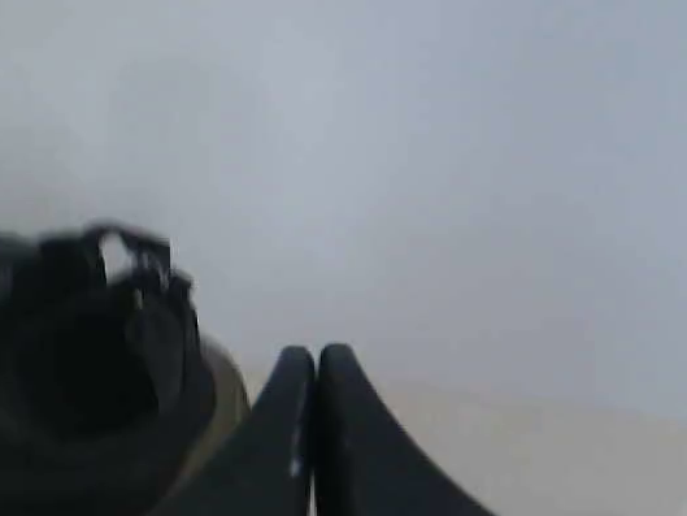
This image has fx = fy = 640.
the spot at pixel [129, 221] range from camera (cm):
66.9
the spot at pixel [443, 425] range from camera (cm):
59.0
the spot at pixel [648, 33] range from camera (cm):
58.9
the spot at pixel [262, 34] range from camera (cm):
60.0
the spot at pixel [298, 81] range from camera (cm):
61.4
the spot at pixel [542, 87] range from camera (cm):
60.9
